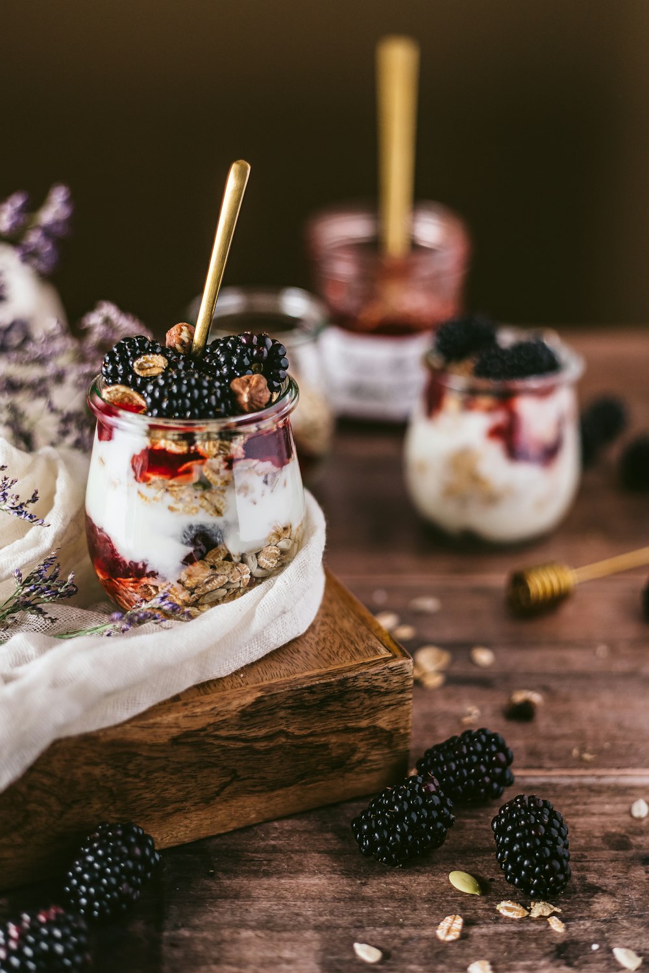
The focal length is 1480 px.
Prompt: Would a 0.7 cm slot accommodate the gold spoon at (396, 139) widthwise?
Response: No

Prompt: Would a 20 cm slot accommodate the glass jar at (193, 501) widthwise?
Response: Yes

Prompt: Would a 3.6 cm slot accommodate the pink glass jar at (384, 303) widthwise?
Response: No

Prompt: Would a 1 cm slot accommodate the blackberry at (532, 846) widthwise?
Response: No

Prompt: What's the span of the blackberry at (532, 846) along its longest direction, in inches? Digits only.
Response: 1.3

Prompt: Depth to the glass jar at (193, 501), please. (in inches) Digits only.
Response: 17.4

